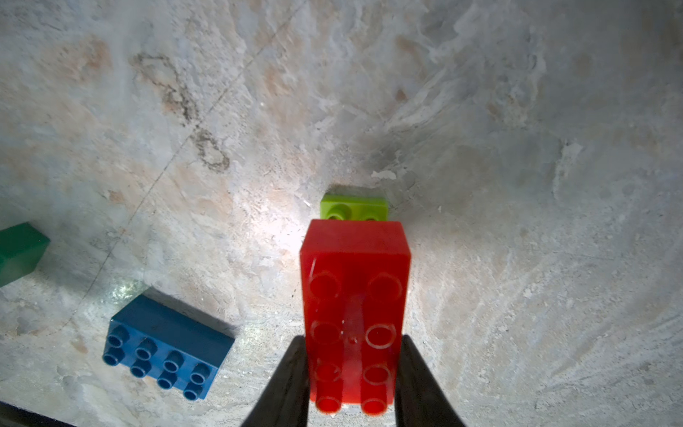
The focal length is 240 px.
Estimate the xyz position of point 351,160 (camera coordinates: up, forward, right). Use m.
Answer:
(0.023, 0.113, 0.005)

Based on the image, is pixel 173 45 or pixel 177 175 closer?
pixel 173 45

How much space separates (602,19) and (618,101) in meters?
0.031

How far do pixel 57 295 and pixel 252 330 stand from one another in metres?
0.119

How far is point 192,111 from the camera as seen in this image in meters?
0.109

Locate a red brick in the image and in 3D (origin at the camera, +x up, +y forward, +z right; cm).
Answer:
(355, 304), at (-2.5, 7.3, 0.4)

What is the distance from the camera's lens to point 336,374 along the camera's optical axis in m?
0.077

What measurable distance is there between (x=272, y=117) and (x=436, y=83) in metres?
0.071

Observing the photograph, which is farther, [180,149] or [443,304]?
[443,304]

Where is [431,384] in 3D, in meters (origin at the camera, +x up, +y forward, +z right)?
(-0.041, 0.062, 0.023)

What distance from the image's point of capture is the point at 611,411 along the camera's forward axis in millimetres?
157

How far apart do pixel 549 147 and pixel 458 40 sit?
0.059 meters

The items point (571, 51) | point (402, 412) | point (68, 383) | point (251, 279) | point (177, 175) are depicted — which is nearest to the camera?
point (402, 412)

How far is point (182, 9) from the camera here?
96 mm

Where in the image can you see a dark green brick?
[15, 254]

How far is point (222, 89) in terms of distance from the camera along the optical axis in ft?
0.346

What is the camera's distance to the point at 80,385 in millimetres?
183

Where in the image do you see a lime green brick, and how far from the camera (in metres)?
(352, 209), 0.114 metres

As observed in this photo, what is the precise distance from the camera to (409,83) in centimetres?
10.0

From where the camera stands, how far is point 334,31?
96 mm
